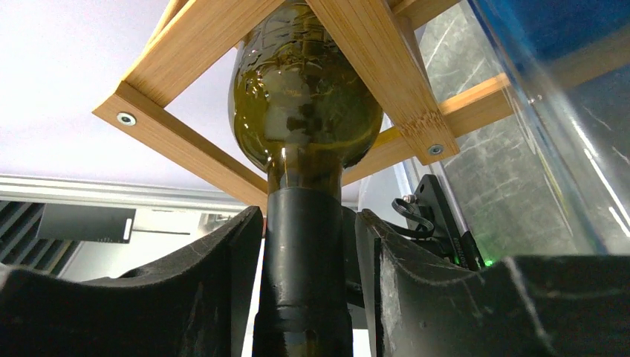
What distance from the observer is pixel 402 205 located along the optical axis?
34.6cm

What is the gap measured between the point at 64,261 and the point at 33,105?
3.219m

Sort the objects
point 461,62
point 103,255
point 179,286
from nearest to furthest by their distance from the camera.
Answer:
point 179,286 → point 461,62 → point 103,255

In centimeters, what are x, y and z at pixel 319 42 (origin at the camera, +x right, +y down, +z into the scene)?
(0.0, -5.4, 13.0)

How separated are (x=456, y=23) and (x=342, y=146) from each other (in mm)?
261

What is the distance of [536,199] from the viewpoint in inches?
7.78

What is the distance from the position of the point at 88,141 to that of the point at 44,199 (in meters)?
0.174

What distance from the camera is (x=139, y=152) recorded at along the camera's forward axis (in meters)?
0.573

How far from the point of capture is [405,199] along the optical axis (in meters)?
0.355

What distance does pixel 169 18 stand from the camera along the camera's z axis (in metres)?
0.181

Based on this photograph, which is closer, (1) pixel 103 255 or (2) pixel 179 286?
(2) pixel 179 286

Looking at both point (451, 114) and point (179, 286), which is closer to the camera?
point (179, 286)

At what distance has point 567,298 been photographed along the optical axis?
0.103 feet

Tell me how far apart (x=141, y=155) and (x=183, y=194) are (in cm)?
11.1

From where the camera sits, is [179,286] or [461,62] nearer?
[179,286]

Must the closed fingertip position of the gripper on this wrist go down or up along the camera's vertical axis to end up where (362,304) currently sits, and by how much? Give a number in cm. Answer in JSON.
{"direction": "down", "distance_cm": 7.2}

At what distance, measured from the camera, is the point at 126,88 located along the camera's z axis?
0.135 m

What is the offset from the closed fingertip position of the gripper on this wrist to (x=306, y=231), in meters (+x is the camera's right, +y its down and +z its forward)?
(0.001, -0.001, -0.045)

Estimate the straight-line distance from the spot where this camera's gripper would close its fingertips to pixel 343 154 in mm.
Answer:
36

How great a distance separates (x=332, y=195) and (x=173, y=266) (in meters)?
0.058

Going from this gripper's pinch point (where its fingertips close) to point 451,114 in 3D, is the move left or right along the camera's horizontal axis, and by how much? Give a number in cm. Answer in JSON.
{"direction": "right", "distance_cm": 6.6}

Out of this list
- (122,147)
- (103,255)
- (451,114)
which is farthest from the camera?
(103,255)

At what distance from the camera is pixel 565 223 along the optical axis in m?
0.171

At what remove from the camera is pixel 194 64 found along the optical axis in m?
0.129

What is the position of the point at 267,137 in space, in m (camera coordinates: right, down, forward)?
(-0.022, -0.016, 0.131)

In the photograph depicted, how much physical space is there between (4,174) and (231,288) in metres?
0.740

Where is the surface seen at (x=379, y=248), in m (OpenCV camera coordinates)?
(0.017, 0.021, 0.097)
